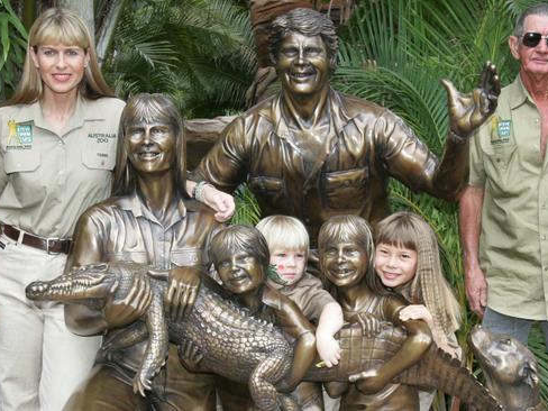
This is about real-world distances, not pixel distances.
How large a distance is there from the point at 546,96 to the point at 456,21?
1.39 metres

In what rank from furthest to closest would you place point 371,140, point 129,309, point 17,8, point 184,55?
point 184,55 → point 17,8 → point 371,140 → point 129,309

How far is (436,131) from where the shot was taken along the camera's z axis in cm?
564

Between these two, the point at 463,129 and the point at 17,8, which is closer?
the point at 463,129

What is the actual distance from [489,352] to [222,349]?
854 mm

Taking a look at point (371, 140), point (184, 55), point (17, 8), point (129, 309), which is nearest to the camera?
point (129, 309)

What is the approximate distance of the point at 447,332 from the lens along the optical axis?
12.8ft

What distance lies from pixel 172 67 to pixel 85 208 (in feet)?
28.6

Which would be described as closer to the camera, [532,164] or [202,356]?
[202,356]

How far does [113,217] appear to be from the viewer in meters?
3.92

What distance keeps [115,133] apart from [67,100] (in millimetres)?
226

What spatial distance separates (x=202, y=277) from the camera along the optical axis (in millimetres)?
3629

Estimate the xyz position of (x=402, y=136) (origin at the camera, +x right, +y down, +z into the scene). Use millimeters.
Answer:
(489, -263, 4254)

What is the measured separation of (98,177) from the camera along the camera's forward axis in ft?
14.1

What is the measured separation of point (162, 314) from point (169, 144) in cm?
62

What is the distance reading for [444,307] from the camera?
392 centimetres

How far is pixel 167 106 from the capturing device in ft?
12.5

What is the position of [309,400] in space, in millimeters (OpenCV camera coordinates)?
(116, 641, 3687)

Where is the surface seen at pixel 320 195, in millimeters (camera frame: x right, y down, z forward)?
(180, -37, 4319)

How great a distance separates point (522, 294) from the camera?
472 cm

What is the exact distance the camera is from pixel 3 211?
4.34 metres

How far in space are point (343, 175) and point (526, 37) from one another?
0.97 metres

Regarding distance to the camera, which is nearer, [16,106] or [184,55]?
[16,106]
